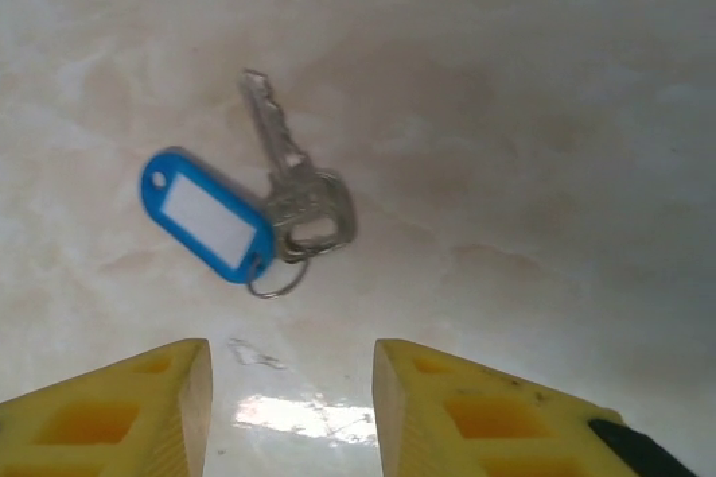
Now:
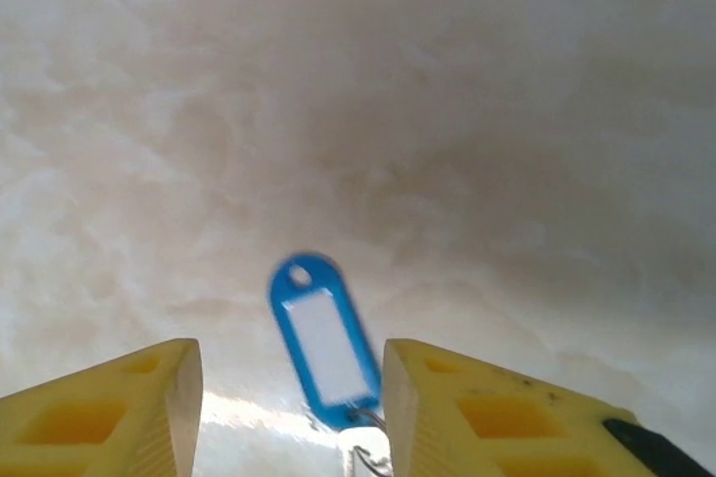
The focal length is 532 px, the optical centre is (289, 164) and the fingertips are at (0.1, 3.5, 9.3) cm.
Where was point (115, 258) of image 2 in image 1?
[54, 227]
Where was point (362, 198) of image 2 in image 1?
[252, 126]
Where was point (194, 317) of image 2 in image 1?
[125, 271]
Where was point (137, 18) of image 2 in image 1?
out of view
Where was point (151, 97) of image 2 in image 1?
[62, 71]
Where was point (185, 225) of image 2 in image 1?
[105, 185]
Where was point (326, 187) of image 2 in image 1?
[218, 122]
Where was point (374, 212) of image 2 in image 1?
[264, 137]
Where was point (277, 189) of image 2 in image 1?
[176, 132]
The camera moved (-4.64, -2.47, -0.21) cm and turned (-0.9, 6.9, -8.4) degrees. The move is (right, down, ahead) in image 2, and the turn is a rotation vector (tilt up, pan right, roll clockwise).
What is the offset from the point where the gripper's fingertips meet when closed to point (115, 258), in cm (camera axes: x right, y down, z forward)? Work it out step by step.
In image 1: (54, 227)
Lens distortion: small
Without the rotation = (54, 227) rotated by (0.9, -6.9, 8.4) degrees = (-33, 180)
Shift in x = -33 - 115 = -148 px
Pixels from centre = -33 - 289 = -322 px
Depth = (focal length * move right - pixels from centre * move ahead) / shift = (532 * (-4.64) - (-322) * (-0.21)) / (-148) = (-2468.48 - 67.62) / (-148) = -2536.1 / (-148) = 17.1 cm
Right of the camera = (x - centre x) * depth / focal length = (115 - 289) * 17.1 / 532 = -5.6 cm
Down from the camera = (y - centre y) * depth / focal length = (258 - 164) * 17.1 / 532 = 3.0 cm
Offset = (right, down, depth) - fingertips = (-5.6, 3.0, 17.1) - (0.1, 3.5, 9.3) = (-5.7, -0.5, 7.8) cm
If I closed now, would that point be between the fingertips? no
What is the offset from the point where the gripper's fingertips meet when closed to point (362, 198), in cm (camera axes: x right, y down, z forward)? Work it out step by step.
In image 1: (252, 126)
Lens distortion: small
Without the rotation = (252, 126) rotated by (0.9, -6.9, 8.4) degrees = (194, 107)
Shift in x = 194 - 362 = -168 px
Pixels from centre = 194 - 289 = -95 px
Depth = (focal length * move right - pixels from centre * move ahead) / shift = (532 * (-4.64) - (-95) * (-0.21)) / (-168) = (-2468.48 - 19.95) / (-168) = -2488.43 / (-168) = 14.8 cm
Right of the camera = (x - centre x) * depth / focal length = (362 - 289) * 14.8 / 532 = 2.0 cm
Down from the camera = (y - centre y) * depth / focal length = (198 - 164) * 14.8 / 532 = 0.9 cm
Offset = (right, down, depth) - fingertips = (2.0, 0.9, 14.8) - (0.1, 3.5, 9.3) = (1.9, -2.6, 5.5) cm
If I closed now, would that point be between the fingertips? no
